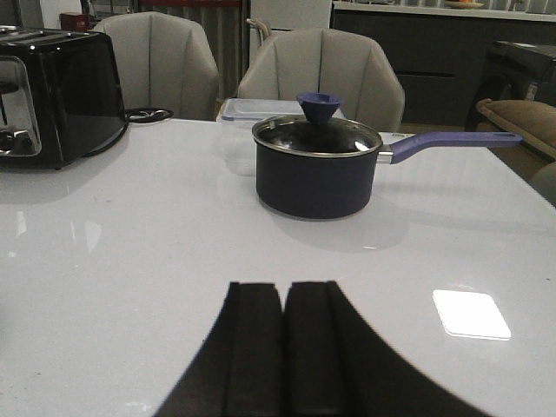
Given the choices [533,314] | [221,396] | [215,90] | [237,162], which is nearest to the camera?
[221,396]

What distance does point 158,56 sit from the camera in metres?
1.50

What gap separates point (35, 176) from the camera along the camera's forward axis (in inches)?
23.90

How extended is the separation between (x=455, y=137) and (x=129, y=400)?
0.49 m

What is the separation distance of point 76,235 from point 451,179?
56.0cm

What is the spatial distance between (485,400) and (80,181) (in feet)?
1.79

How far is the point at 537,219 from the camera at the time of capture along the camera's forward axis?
1.923 feet

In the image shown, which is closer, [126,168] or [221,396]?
[221,396]

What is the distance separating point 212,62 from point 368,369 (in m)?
1.47

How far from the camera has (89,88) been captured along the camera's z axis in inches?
27.01

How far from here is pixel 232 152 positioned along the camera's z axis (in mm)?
754

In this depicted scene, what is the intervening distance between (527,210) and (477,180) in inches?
4.36

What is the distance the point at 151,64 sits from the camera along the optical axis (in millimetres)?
1505

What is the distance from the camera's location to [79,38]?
66.5cm

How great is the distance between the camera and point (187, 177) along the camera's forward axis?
640 mm

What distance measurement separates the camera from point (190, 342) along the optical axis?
1.140 feet

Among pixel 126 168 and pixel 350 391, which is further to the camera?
pixel 126 168

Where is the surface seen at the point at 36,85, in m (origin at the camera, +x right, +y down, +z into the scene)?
(-0.323, -0.153, 0.586)

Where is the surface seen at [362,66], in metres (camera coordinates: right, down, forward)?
(0.281, -0.424, 1.380)

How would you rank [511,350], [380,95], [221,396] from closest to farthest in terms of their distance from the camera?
1. [221,396]
2. [511,350]
3. [380,95]

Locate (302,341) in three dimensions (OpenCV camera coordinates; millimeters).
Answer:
(6, 31, 92)

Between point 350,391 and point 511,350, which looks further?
point 511,350

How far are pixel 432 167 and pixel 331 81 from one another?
750 mm
